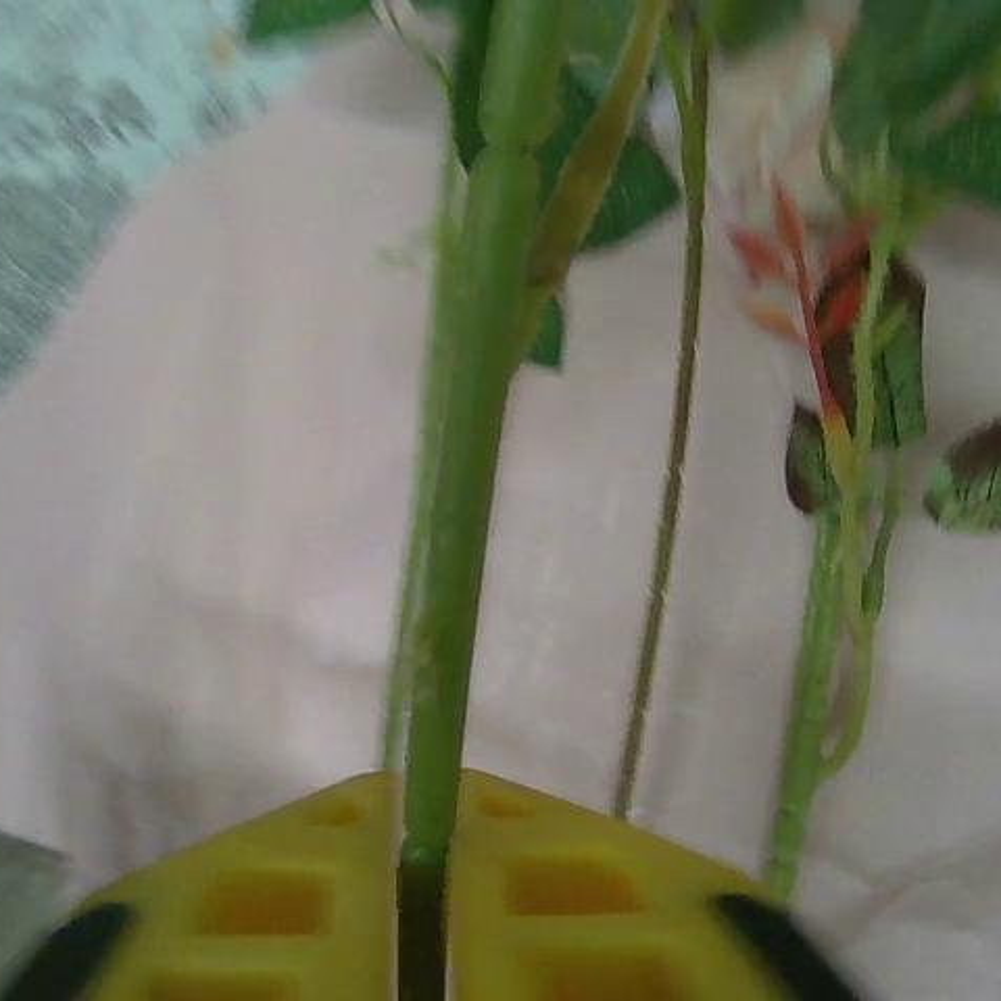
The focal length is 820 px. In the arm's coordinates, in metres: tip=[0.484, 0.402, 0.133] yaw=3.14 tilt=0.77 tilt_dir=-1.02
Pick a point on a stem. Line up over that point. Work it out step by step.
Stem: at (632, 755)
Going straight down, the gripper lands at: (624, 730)
Offset right in the picture ≈ 0.002 m
Offset up in the picture ≈ -0.006 m
Picture right, in the arm's axes = (cos(yaw), sin(yaw)) = (cos(3.14), sin(3.14)) = (-1.000, 0.002)
Picture up, in the arm's axes = (-sin(yaw), cos(yaw)) = (-0.002, -1.000)
Move = offset right · picture right + offset up · picture up = 0.002 · (-1.000, 0.002) + (-0.006) · (-0.002, -1.000) = (-0.002, 0.006) m
Goal = tip + move = (0.484, 0.402) + (-0.002, 0.006) = (0.482, 0.408) m
Length of the move = √((-0.002)² + 0.006²) = 0.006 m
Lined up before the move (within 0.02 m)? 0.006 < 0.02, so yes
